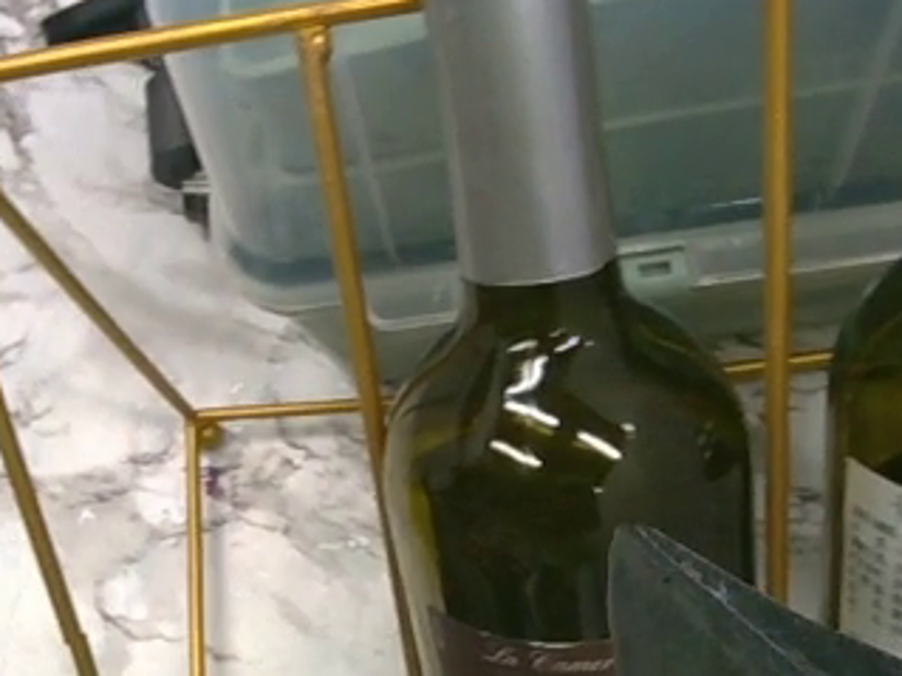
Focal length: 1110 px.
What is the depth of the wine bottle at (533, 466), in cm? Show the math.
Real size ≈ 6.9 cm
Opposite edges: (385, 466), (750, 466)
Apparent size = 750 - 385 = 365 px
Distance from the camera = focal length * real size / apparent size = 1110 * 6.9 / 365 = 21.0 cm
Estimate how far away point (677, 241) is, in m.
0.276
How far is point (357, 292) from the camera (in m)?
0.224
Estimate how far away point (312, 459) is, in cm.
39.8
